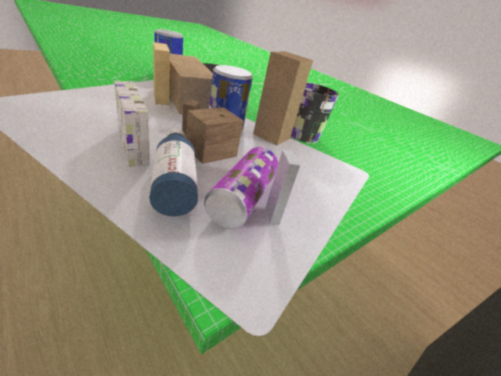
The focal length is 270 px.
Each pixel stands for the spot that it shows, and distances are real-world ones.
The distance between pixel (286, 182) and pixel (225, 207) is 7.3 cm.
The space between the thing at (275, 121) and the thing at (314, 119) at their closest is 0.6 cm.
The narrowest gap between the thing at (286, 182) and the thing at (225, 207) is 0.7 cm.
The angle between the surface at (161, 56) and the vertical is 0 deg.
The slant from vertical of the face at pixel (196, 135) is 0 deg.
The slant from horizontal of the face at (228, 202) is 90 deg.
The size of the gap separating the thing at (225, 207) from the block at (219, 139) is 4.3 cm.
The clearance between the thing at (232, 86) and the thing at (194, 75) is 2.2 cm.
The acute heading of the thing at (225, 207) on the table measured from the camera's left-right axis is 68 deg.
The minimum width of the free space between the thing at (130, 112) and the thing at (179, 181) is 1.0 cm.
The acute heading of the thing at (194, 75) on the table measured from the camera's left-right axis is 66 deg.
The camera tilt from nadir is 55 deg.
